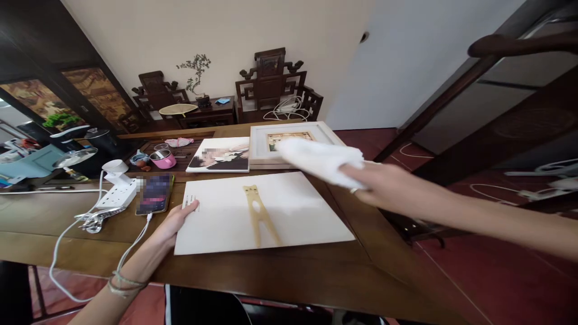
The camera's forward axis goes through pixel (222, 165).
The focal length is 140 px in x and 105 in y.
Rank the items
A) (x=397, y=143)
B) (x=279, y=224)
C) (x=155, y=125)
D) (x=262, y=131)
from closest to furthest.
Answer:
(x=279, y=224) → (x=262, y=131) → (x=397, y=143) → (x=155, y=125)

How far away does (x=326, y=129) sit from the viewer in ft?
1.555

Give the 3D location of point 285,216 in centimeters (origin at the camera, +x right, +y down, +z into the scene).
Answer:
(11.9, 12.8, 27.5)

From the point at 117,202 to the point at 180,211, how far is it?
0.781ft

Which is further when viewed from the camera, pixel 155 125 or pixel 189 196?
pixel 155 125

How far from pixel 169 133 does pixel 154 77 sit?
99.5 centimetres

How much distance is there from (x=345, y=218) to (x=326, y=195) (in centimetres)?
7.1

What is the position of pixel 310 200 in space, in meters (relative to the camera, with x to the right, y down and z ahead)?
(0.181, 0.095, 0.300)

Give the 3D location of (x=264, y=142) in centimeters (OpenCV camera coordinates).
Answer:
(13.7, -10.1, 47.5)

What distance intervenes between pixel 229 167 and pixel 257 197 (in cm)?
17.0

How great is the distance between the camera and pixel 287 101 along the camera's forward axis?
4.166ft

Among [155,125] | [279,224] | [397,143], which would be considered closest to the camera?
[279,224]

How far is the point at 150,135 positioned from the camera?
0.833 metres

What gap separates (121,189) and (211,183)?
292 mm

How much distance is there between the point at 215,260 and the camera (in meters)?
0.245

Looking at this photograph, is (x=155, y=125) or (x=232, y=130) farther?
(x=155, y=125)

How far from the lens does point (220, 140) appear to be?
0.604 m

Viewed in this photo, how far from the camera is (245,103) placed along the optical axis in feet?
4.602

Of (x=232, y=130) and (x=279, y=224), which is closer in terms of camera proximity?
(x=279, y=224)

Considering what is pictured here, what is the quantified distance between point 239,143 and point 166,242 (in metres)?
0.459

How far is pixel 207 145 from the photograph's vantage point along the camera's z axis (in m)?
0.581

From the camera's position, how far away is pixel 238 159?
1.553 ft

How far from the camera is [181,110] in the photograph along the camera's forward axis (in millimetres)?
1140
